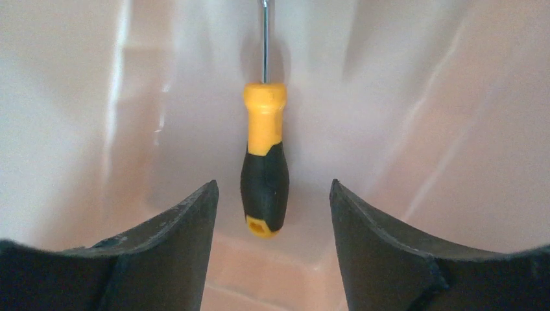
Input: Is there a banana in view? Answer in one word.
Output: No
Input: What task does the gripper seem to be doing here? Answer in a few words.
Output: Reaching for a screwdriver
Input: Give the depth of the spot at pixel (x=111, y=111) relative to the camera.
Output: 17.4 cm
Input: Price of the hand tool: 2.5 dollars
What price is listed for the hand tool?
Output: The hand tool is listed at 2.5 dollars.
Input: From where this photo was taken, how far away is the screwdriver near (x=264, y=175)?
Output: 17.5 cm
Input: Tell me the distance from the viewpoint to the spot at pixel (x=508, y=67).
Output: 14.3 cm
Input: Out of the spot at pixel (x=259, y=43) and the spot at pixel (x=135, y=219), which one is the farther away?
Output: The spot at pixel (x=135, y=219)
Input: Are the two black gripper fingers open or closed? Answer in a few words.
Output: They are open
